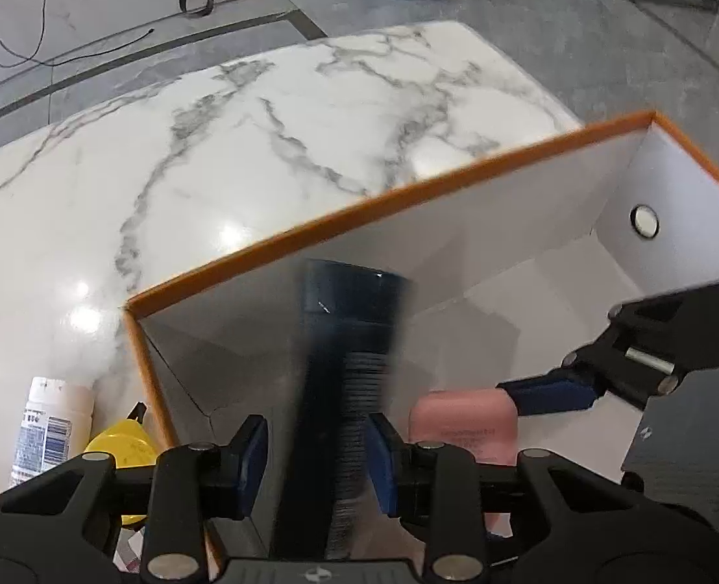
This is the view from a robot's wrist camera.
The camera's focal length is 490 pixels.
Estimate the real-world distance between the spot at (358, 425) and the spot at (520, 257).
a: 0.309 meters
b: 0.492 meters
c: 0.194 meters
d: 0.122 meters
c

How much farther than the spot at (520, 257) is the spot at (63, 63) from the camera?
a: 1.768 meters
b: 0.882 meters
b

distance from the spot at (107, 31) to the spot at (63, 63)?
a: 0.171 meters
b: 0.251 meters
a

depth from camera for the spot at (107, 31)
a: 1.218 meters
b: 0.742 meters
a

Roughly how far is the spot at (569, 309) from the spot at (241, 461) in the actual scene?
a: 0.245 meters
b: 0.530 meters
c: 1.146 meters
a

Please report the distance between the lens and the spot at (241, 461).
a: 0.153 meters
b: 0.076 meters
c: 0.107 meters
c

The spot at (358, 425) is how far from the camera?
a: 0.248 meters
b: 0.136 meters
b

